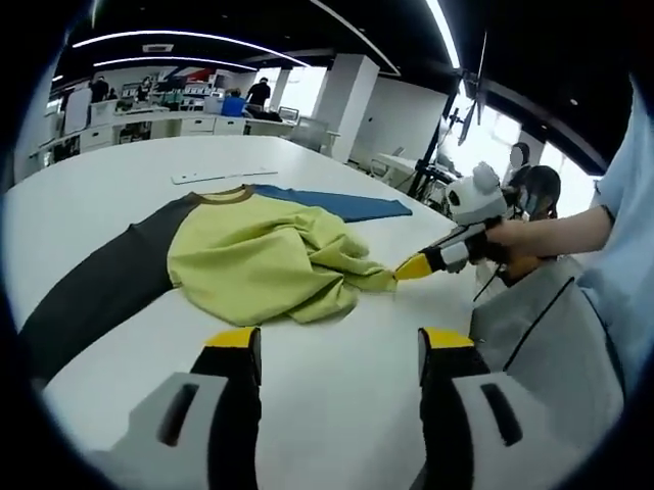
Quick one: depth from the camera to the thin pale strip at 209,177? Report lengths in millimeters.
Around 418mm.
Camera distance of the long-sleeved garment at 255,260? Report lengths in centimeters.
I'd estimate 22.3cm.
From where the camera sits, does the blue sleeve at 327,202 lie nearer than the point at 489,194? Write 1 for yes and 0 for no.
0
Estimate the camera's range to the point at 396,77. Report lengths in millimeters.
Approximately 3988mm.
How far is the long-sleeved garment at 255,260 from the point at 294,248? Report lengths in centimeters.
approx 4.6cm
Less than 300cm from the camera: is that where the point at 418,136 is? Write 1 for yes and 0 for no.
0
